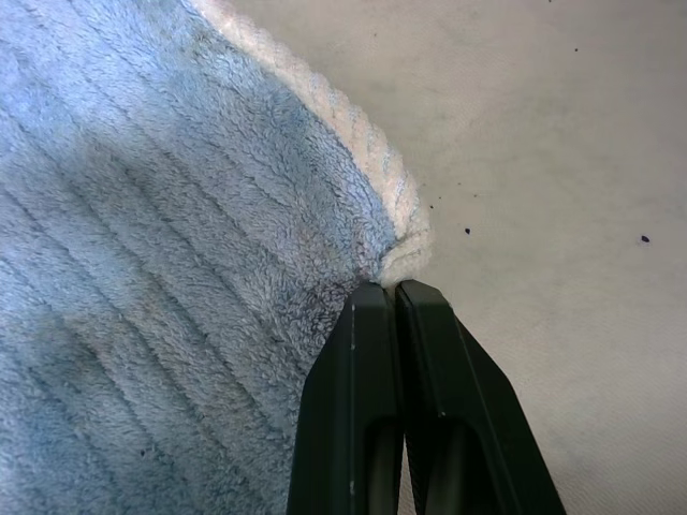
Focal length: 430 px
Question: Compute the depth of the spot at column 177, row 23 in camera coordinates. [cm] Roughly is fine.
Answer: 11

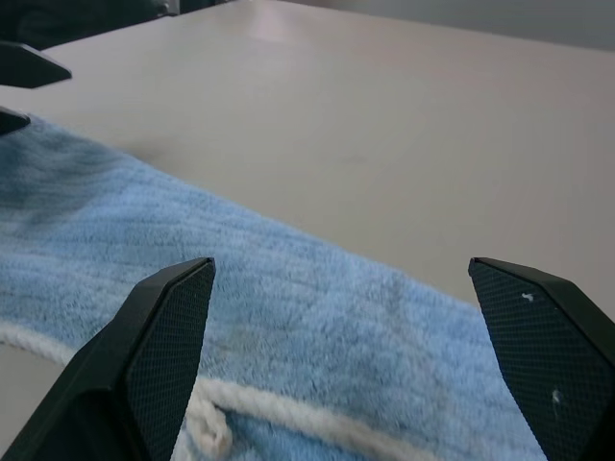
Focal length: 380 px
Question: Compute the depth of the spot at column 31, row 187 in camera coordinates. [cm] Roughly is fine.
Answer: 23

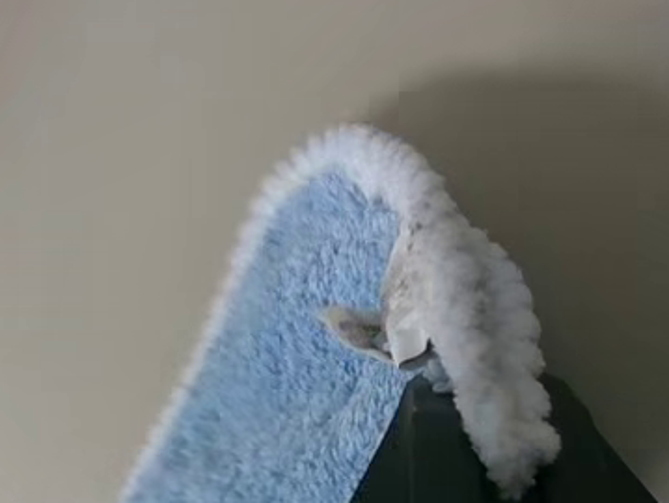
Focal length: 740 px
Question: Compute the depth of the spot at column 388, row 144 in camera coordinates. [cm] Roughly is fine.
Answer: 10

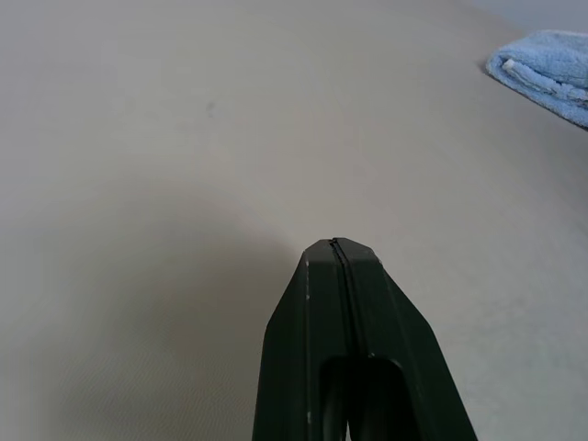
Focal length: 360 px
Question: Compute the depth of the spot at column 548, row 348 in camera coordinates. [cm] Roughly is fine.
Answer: 16

